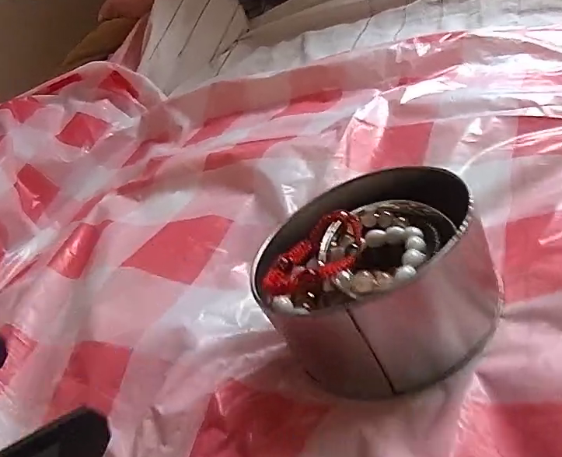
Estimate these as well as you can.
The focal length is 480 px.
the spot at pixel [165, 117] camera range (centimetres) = 57.8
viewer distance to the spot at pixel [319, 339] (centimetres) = 16.5
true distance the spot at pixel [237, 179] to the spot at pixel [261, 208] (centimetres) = 4.2
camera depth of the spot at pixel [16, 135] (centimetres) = 52.0
